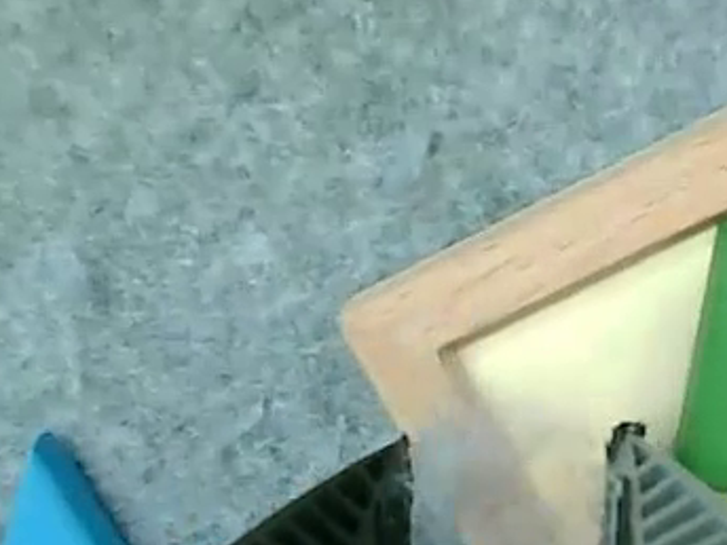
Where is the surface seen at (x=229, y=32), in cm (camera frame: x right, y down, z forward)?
(-1.7, -3.0, 12.5)

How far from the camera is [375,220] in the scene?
0.13 m

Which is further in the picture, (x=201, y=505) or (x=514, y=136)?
(x=201, y=505)

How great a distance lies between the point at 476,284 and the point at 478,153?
0.02m

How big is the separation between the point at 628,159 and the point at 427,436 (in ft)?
0.15

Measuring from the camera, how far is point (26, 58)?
0.13 m

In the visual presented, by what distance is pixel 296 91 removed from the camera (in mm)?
126

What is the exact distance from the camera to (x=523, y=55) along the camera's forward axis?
120mm

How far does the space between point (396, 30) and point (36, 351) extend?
2.67 inches

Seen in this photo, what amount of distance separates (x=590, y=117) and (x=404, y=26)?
26mm

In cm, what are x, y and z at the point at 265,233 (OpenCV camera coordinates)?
(-1.3, -0.5, 13.1)

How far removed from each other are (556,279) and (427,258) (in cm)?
1.9

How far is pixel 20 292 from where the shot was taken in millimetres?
138

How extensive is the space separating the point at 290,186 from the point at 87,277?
3.2 centimetres

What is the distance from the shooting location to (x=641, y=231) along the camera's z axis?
0.376 ft

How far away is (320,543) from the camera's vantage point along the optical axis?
0.11 m

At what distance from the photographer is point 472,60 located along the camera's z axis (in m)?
0.12

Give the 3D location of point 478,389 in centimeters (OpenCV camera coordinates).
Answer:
(1.5, 1.6, 12.6)

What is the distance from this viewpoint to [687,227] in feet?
0.37
